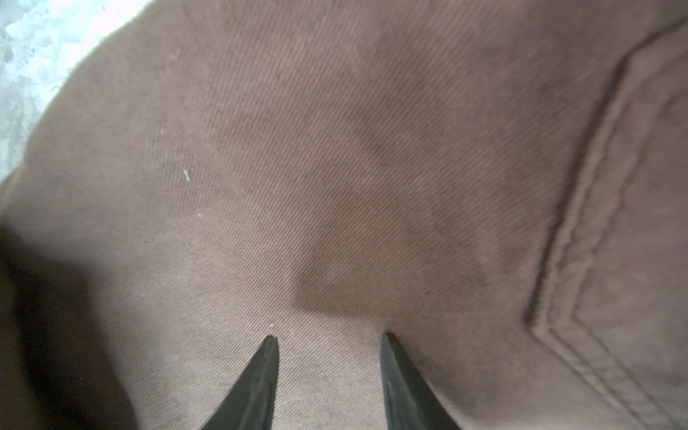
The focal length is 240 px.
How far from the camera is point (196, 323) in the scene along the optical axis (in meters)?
0.12

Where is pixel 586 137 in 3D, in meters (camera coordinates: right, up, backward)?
(0.063, 0.017, -0.058)

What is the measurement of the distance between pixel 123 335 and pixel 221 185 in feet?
0.38

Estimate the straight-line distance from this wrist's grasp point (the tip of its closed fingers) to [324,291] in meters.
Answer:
0.02

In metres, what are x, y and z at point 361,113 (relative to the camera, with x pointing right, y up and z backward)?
(0.010, 0.028, -0.074)

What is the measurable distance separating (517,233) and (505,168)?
0.02 m

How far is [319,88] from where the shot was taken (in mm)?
75

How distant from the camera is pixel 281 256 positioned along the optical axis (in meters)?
0.10

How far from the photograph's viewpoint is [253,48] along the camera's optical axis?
7.6 centimetres

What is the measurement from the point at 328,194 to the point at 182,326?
10.5 centimetres

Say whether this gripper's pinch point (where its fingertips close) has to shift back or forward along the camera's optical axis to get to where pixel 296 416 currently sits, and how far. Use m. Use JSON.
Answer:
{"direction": "forward", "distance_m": 0.021}

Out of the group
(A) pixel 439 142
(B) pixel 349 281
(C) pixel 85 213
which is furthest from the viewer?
(C) pixel 85 213

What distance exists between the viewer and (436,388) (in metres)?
0.09

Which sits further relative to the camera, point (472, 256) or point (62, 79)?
point (62, 79)

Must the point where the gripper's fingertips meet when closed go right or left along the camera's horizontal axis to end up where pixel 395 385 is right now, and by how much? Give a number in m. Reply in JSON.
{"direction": "right", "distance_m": 0.022}

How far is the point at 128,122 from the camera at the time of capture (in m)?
0.10

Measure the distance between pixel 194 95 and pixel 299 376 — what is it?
0.384 ft

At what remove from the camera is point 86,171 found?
0.11 metres

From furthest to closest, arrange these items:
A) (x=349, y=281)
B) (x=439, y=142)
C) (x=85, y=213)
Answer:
(x=85, y=213)
(x=349, y=281)
(x=439, y=142)

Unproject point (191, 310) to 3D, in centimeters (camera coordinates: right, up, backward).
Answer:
(-6.8, -4.7, -12.1)

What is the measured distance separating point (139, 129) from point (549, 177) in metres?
0.14

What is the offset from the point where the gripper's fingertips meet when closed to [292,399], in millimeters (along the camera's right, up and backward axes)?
(-15, -32, -19)

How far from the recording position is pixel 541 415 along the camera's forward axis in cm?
7.9

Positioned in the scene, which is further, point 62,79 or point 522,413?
point 62,79

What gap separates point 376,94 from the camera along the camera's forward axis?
0.07 meters

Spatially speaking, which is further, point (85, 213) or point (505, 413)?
point (85, 213)
